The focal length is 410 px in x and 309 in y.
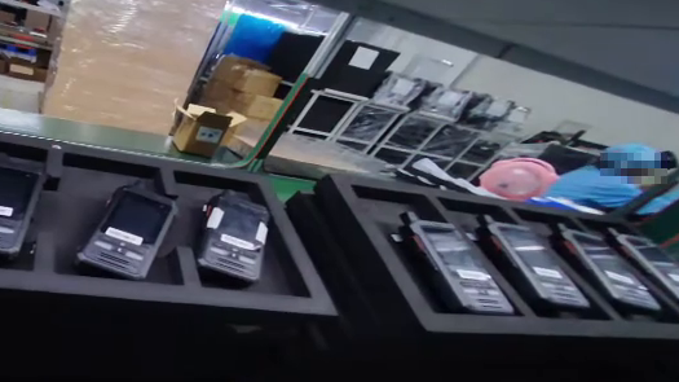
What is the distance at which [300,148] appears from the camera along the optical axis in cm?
170.5

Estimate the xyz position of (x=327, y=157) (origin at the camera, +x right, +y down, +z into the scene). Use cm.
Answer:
(-4.3, -16.8, 178.0)

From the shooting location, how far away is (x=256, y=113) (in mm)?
3825

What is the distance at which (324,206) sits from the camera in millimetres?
499

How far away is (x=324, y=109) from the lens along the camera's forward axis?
4.533m

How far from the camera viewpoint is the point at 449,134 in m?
5.654

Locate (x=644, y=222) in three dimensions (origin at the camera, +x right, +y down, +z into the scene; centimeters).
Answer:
(35.2, 6.6, 81.5)

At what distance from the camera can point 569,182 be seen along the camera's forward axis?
11.697 ft

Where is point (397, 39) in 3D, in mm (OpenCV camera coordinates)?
(546, -2388, 6343)

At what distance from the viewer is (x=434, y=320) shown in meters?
0.395

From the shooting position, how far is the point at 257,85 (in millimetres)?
3859

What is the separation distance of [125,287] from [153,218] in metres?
0.094

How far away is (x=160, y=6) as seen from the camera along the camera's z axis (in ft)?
9.874
